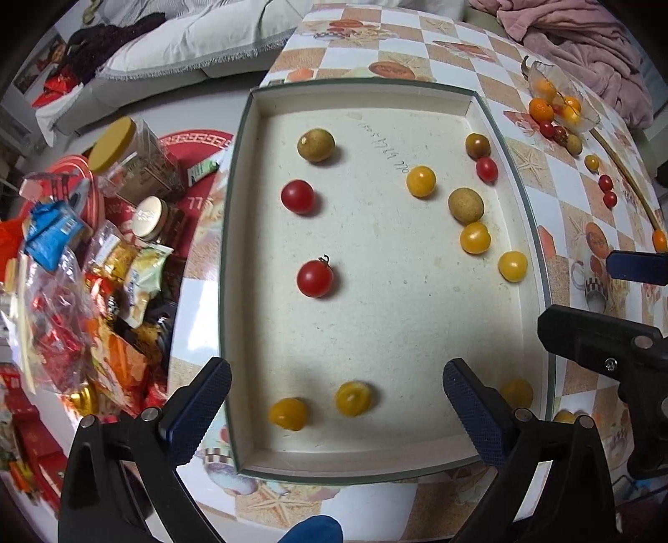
Question: Sliding the red cherry tomato at (316, 276) away from the yellow cherry tomato at (474, 238)? Push it left or right, as the camera sees it?
A. left
B. right
Answer: A.

Question: Because of the yellow cherry tomato at (474, 238), which side of the frame is the risky lane, left or right?
A. right
B. left
Answer: A.

